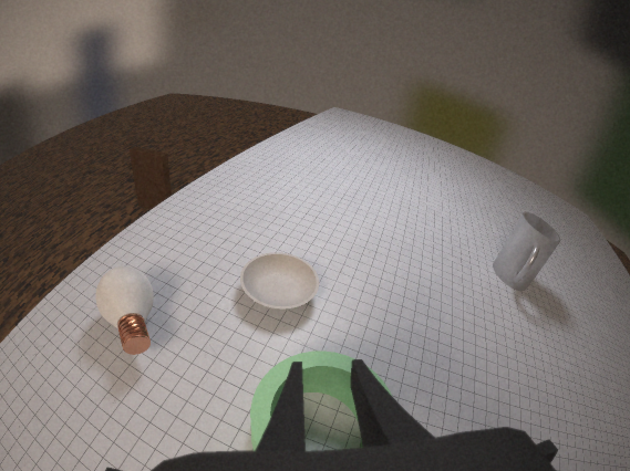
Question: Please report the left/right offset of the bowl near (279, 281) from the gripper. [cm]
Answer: left 3.1 cm

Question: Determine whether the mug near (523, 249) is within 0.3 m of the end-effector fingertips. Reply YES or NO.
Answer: NO

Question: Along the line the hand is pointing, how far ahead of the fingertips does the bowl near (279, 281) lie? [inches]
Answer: about 8.6 in

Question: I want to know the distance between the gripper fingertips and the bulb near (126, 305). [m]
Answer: about 0.195 m

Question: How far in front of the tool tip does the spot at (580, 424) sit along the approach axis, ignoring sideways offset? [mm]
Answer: about 64 mm

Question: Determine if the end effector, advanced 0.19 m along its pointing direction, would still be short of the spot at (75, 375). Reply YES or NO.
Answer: NO

